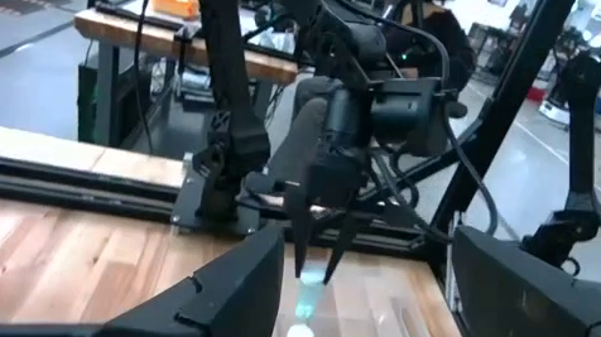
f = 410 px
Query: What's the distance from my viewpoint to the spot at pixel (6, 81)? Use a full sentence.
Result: In this image, the depth of the spot at pixel (6, 81) is roughly 2.659 metres.
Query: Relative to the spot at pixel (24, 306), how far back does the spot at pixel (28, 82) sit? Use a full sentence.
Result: Compared with the spot at pixel (24, 306), the spot at pixel (28, 82) is farther from the lens by 2.269 metres.
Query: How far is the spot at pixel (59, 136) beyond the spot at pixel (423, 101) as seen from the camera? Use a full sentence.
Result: The camera's distance to the spot at pixel (59, 136) is greater than its distance to the spot at pixel (423, 101) by 1.900 metres.
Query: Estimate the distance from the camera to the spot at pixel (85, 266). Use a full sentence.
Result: In camera coordinates, the spot at pixel (85, 266) has a depth of 0.505 metres.
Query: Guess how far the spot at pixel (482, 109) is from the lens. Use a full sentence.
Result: From the lens, the spot at pixel (482, 109) is about 0.554 metres away.
